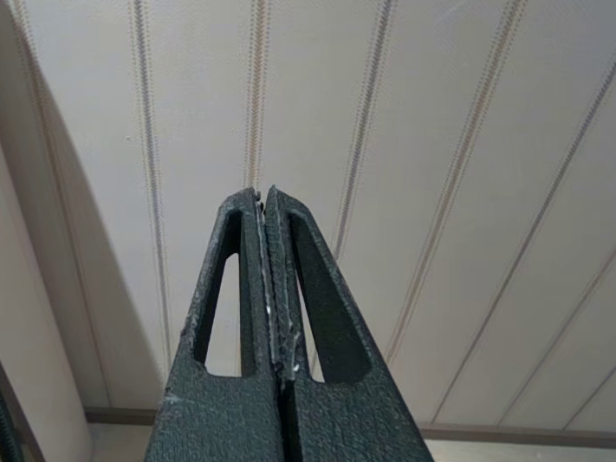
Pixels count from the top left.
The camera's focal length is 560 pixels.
Okay, pixel (609,177) versus pixel (514,361): which one's closer to the camera? -> pixel (609,177)
Range to pixel (124,308) in centimeters? Number only. -> 79.0
When you look at this photo, can you tell me which of the two, pixel (113,209) or pixel (478,314), is positioned farther away from the camera that took it? -> pixel (478,314)
Pixel (503,168) — depth in centimeters? Number only. -> 64.1
Tell me the distance from the viewpoint to pixel (322,117). In centimeters, please. Number only. -> 59.6
